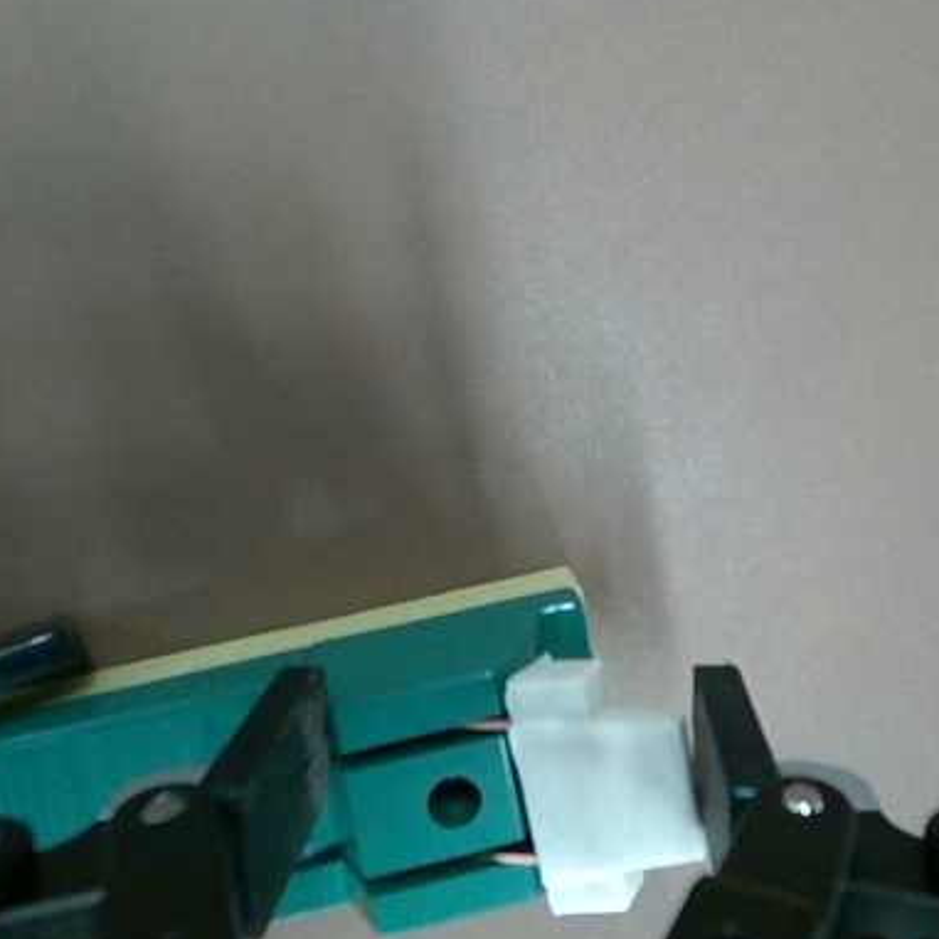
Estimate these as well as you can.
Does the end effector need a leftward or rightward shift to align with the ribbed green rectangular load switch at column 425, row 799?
left
